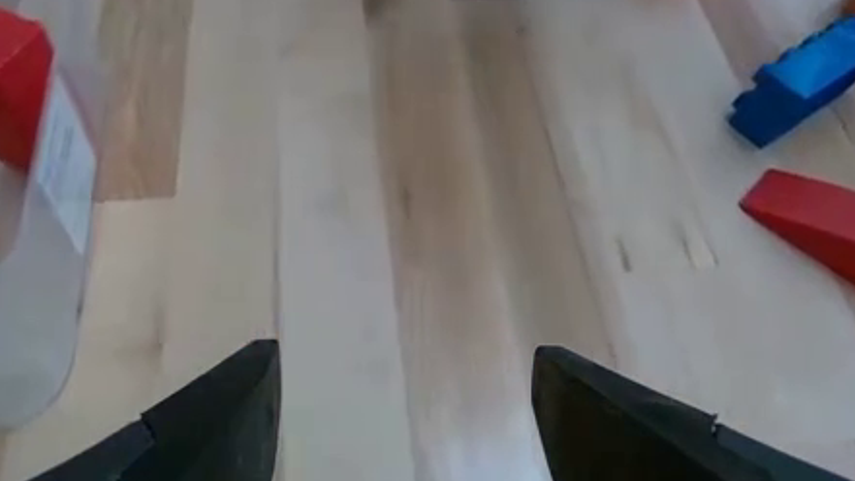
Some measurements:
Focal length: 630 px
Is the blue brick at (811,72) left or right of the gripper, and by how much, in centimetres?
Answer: right by 17.7 centimetres
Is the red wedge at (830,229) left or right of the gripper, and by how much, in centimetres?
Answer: right by 17.4 centimetres
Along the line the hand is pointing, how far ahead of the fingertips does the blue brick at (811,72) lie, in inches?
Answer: roughly 6.8 inches
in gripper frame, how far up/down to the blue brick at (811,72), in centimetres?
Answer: up by 3.9 centimetres
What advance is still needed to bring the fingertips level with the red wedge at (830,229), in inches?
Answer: roughly 5.4 inches
